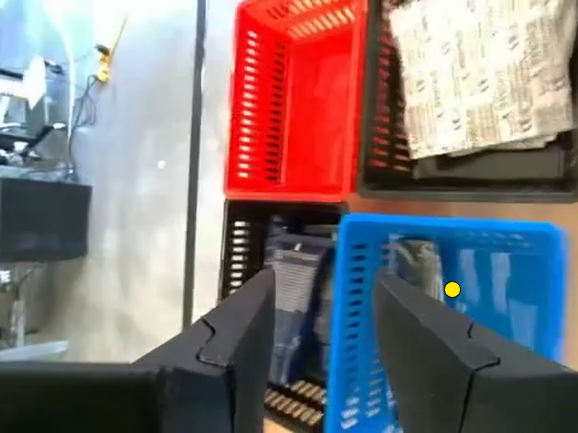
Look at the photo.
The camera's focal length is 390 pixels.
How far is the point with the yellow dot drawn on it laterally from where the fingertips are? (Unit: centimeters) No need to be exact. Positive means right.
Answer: 9
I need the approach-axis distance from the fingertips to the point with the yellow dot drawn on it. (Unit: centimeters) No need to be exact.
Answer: 12
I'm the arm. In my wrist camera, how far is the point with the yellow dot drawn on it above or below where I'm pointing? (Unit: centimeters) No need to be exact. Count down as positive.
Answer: 7
